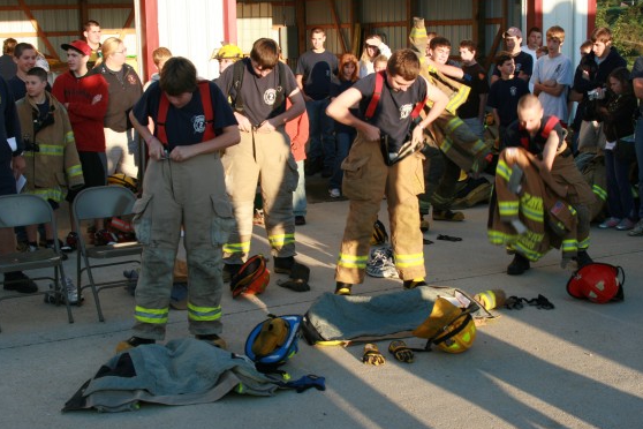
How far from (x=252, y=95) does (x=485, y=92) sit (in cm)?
586

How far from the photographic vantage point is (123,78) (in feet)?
33.8

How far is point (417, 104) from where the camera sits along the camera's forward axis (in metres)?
7.17

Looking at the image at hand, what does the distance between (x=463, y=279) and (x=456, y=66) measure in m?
3.84

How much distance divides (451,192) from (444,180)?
0.51 ft

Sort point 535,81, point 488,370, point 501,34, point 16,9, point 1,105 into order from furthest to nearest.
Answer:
1. point 16,9
2. point 501,34
3. point 535,81
4. point 1,105
5. point 488,370

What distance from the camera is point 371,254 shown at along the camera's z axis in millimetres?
8255

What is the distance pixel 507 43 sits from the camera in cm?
1291

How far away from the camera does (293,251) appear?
26.3 feet

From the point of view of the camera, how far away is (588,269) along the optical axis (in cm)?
716

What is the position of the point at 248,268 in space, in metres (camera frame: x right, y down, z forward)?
(-0.55, 0.40, 7.34)

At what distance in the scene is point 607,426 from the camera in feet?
16.1

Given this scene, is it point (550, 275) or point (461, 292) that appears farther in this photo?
point (550, 275)

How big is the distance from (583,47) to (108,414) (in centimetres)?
929

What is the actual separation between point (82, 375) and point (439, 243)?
440 cm

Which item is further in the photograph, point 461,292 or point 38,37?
point 38,37

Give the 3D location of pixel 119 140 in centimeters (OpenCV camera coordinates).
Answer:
(-238, -88, 1147)

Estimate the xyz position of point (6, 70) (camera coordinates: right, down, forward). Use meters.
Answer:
(-3.87, -1.76, 11.95)

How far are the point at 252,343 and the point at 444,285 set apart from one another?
2.41 metres

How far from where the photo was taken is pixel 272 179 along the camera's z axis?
7.86 meters

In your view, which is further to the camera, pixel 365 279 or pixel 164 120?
pixel 365 279

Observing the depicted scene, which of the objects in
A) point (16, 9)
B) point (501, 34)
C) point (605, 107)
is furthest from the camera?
point (16, 9)

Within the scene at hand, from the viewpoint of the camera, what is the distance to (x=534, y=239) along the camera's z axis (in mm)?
7876
